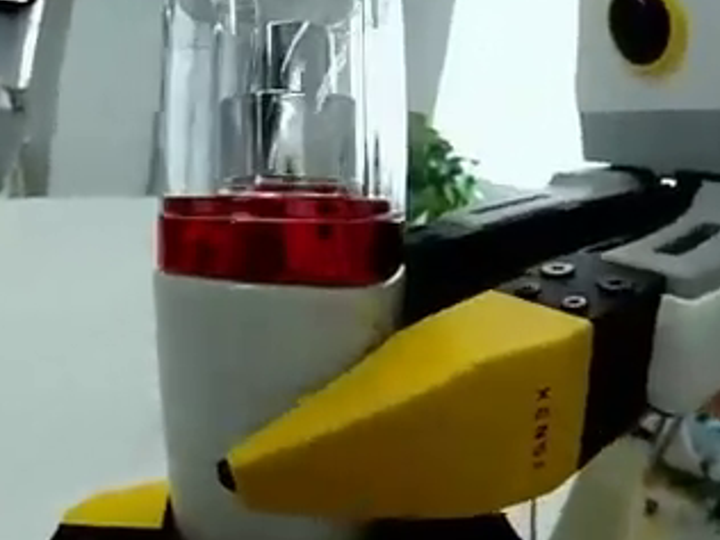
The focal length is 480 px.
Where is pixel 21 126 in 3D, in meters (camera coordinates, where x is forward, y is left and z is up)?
(1.590, 1.391, 0.606)

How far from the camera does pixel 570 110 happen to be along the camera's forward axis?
209.9 centimetres

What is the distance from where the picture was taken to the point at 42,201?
93.8cm

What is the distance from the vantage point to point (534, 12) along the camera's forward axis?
212.3cm

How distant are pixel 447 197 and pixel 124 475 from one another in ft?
2.897

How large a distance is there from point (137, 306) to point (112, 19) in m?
2.550

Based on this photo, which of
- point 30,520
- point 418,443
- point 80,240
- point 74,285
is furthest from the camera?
point 80,240

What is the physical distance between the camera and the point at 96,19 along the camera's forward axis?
221.0 centimetres

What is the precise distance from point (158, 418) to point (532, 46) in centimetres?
241.4

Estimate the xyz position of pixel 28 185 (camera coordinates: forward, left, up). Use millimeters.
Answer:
(2461, 2041, 526)

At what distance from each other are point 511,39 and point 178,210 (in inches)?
101.41

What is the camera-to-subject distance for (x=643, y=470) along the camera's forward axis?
1721 millimetres

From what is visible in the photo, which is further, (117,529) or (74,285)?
(74,285)

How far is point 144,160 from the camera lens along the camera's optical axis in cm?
282.0

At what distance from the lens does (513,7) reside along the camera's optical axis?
217.2cm

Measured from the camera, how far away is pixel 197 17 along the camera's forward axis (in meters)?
0.061

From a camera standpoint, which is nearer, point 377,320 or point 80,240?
point 377,320

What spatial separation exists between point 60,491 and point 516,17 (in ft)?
8.589

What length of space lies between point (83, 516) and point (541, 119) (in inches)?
96.22

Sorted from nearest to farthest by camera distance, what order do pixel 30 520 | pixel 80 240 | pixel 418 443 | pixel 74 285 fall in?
pixel 418 443, pixel 30 520, pixel 74 285, pixel 80 240

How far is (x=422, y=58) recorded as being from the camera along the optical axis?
245.5 cm

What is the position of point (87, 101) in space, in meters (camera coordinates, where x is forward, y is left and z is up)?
(2.367, 1.557, 0.993)

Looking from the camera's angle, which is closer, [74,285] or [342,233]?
[342,233]
